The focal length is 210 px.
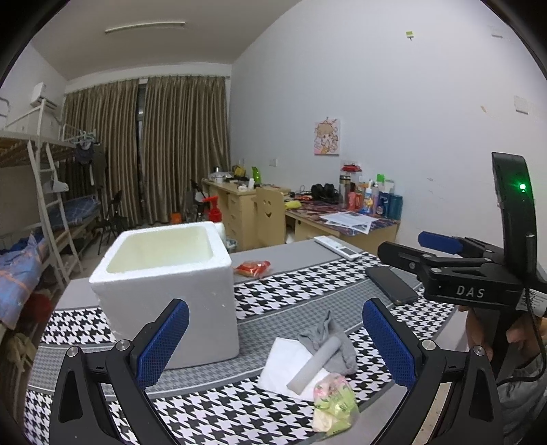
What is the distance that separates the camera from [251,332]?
0.332m

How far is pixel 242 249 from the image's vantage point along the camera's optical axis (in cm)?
208.7

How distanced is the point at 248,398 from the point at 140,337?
0.712 feet

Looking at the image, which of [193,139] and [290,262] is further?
[193,139]

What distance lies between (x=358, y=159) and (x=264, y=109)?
165.5 centimetres

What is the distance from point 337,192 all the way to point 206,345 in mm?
1525

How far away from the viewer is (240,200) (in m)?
1.924

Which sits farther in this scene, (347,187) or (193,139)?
(193,139)

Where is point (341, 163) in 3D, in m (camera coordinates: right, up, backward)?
(0.507, 0.580, -1.499)

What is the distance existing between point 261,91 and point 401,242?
2494mm

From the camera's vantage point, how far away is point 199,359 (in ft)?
0.816

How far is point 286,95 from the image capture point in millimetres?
1901

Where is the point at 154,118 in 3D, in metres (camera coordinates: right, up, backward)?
(-2.077, 2.061, -2.760)

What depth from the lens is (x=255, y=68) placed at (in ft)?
7.653

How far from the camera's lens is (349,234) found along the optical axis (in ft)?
2.782

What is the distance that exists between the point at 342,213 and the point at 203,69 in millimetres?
3857

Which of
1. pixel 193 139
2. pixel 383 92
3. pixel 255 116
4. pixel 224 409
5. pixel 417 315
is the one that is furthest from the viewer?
pixel 193 139

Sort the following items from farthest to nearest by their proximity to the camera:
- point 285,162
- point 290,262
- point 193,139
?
point 193,139, point 285,162, point 290,262

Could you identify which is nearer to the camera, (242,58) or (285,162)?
(285,162)

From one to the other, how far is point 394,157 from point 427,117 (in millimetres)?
355

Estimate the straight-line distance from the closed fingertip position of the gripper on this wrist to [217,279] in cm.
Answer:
10.8

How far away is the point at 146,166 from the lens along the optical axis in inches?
117.64

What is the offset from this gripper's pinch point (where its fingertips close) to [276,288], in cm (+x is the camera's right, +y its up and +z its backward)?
(0.3, -7.6, -33.2)

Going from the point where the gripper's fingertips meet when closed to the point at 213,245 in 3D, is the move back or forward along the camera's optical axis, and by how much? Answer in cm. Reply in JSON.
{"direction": "forward", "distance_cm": 13.7}

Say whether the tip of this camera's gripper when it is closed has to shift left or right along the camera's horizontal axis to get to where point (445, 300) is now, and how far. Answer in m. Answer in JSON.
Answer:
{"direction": "right", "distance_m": 0.103}

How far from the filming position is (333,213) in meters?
1.156

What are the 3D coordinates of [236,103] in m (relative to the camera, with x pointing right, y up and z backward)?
(-0.676, 2.335, -3.084)
